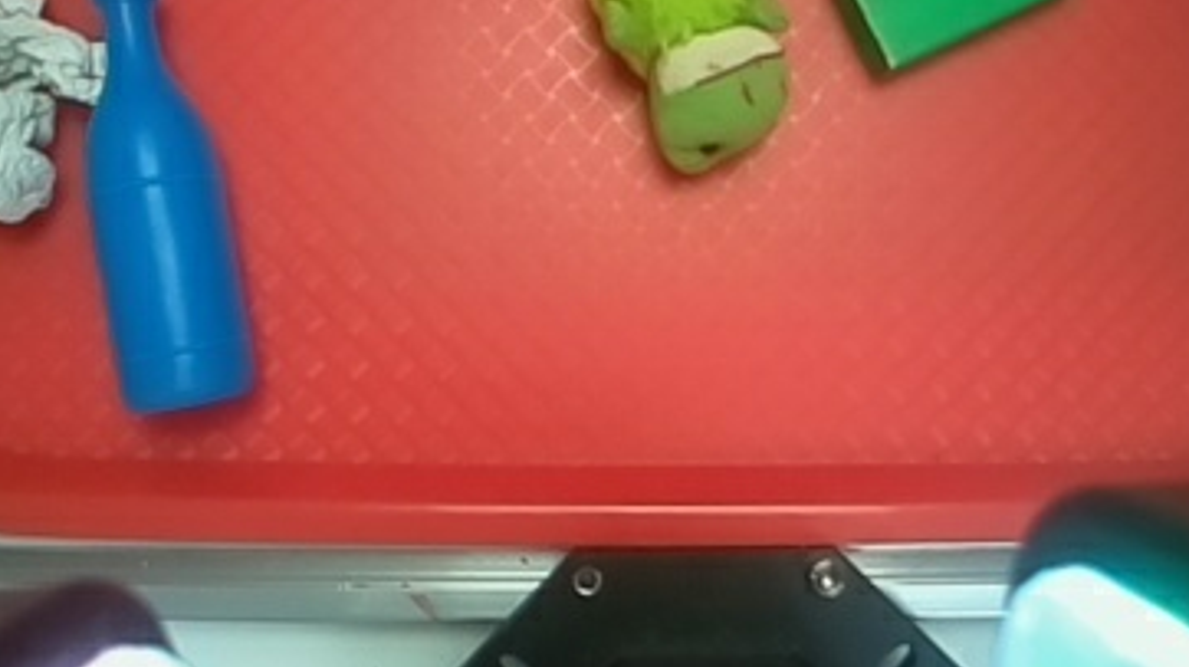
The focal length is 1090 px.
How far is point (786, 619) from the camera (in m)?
0.26
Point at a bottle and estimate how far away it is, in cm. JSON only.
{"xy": [159, 202], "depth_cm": 25.8}
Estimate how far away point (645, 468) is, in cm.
28.6
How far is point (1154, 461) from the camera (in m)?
0.29
